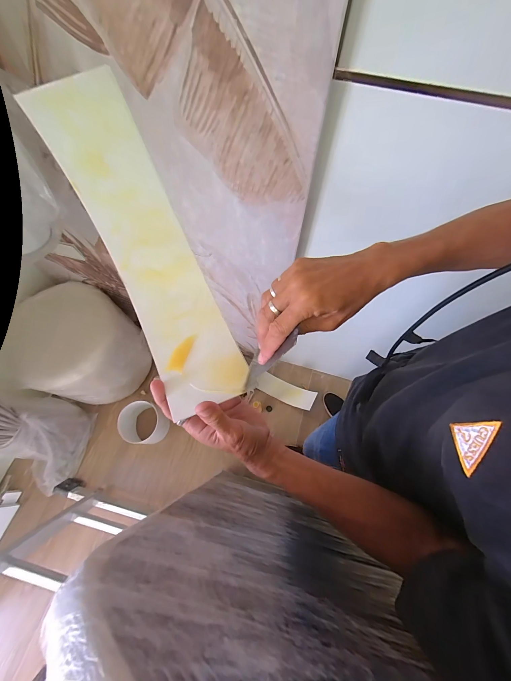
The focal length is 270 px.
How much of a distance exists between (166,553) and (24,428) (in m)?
1.080

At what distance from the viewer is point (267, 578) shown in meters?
0.281

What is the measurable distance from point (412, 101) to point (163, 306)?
1.458 ft

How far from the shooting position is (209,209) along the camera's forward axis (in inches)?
22.99

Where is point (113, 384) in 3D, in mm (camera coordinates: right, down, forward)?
(-618, 193, 1158)

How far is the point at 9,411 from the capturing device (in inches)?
37.61

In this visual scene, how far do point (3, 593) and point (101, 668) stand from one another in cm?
179.6

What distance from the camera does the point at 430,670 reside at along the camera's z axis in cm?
19.4

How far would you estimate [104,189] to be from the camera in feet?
1.079

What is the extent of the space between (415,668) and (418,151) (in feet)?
2.061

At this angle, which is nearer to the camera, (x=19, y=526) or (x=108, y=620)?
(x=108, y=620)

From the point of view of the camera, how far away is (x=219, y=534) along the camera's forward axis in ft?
1.249

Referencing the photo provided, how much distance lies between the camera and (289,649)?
0.568 feet

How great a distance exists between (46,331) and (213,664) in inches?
49.80

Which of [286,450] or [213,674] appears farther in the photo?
[286,450]

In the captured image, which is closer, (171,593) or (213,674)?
(213,674)

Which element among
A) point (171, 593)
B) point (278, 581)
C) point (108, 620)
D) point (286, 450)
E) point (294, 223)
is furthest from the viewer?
point (294, 223)

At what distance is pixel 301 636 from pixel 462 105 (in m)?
0.616

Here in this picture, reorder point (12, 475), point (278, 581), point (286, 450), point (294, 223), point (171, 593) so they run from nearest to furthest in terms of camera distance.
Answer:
point (171, 593), point (278, 581), point (286, 450), point (294, 223), point (12, 475)

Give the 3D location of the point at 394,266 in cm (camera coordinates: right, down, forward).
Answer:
(13.9, -7.4, 26.5)

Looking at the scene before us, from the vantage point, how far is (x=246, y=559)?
318mm

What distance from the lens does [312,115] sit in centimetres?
38.6

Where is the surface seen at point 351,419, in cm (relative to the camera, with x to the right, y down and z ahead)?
(16.8, 13.7, 46.3)
